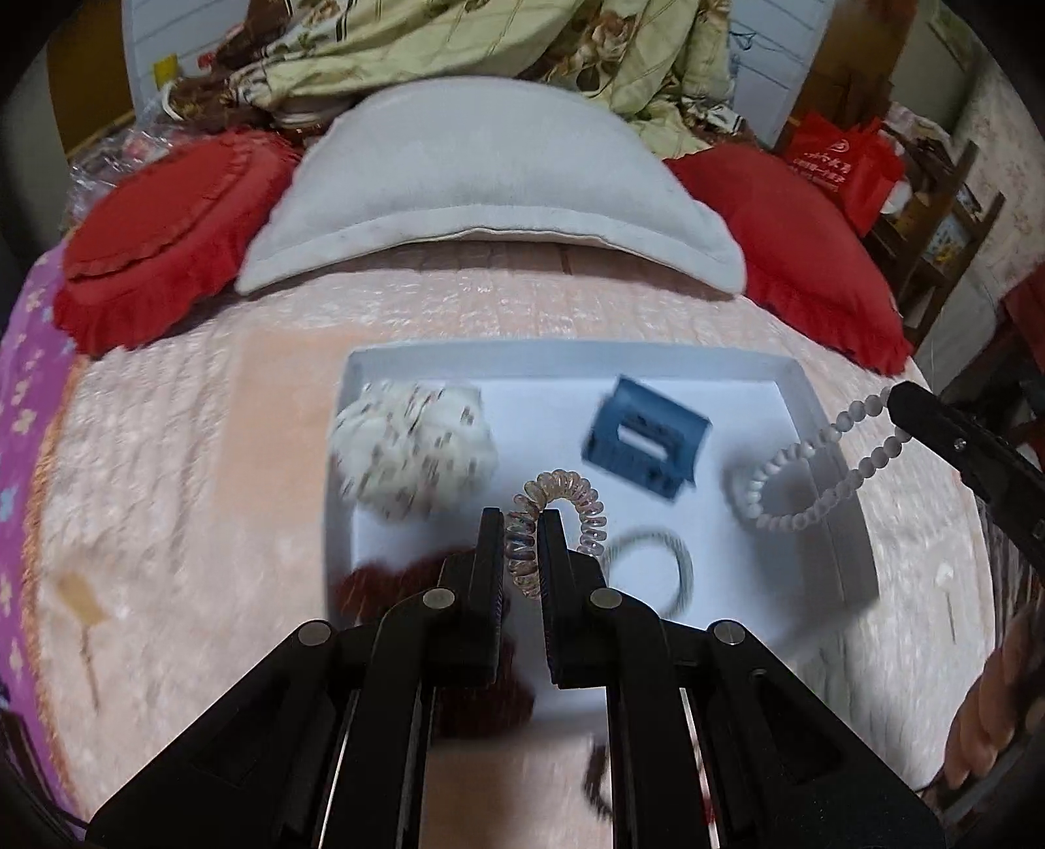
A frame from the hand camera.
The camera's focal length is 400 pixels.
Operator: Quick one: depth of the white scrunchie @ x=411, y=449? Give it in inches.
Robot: 7.2in.
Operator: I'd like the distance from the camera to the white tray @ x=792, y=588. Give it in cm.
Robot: 20.8cm.
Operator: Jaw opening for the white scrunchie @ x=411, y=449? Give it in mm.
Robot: Looks like 76mm.
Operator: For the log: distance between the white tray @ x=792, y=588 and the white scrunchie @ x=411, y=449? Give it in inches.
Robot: Straight line: 10.0in.
